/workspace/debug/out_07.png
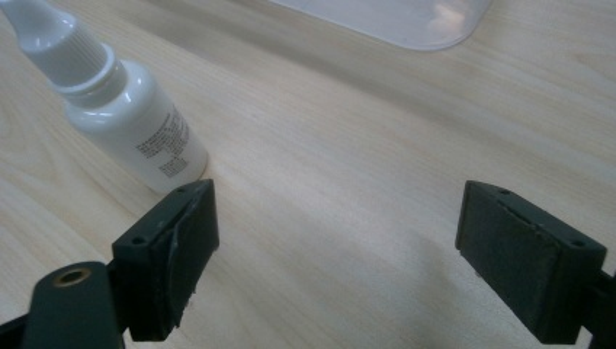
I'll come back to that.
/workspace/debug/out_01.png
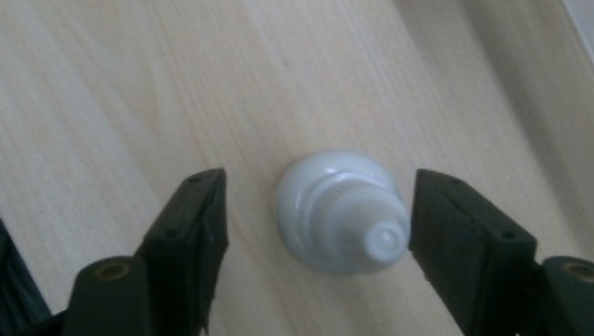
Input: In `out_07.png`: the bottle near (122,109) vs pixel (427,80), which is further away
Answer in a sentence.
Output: I think pixel (427,80).
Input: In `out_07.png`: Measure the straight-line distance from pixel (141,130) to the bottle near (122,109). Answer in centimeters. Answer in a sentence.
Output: That's roughly 0.9 centimeters.
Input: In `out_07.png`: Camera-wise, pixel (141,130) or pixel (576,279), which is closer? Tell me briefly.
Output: Pixel (576,279).
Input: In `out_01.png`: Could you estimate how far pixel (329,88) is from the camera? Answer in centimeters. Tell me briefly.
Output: About 14.2 centimeters from the camera.
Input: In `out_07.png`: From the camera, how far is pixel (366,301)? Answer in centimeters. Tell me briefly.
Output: Roughly 11.0 centimeters.
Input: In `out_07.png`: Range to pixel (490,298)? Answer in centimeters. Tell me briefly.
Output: 10.6 centimeters.
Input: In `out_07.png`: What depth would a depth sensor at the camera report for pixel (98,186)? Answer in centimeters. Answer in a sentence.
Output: The camera is 14.5 centimeters from pixel (98,186).
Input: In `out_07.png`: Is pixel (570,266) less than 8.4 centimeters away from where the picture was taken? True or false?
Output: true
